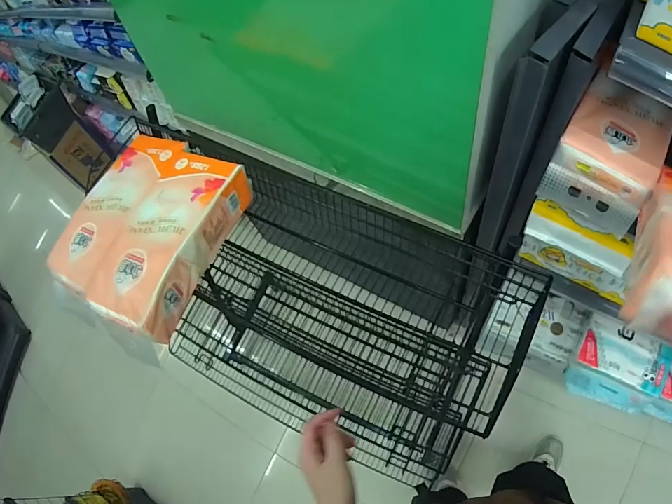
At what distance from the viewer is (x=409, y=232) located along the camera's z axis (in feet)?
2.81

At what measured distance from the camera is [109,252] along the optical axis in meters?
0.65

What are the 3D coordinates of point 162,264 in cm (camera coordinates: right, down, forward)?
(-26.9, 1.4, 62.1)

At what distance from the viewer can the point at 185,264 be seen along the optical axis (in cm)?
66.4

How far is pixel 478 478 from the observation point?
1.29m

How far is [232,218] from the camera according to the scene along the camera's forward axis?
0.76m

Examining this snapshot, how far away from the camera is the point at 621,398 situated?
108.7cm

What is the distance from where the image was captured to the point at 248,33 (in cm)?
98.4

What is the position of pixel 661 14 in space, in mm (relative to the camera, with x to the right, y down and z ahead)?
(317, -269, 308)

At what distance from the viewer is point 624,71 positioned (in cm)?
36.4

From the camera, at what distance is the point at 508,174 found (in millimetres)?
633

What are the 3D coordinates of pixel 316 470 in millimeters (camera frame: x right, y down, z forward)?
(-35, 247, 454)
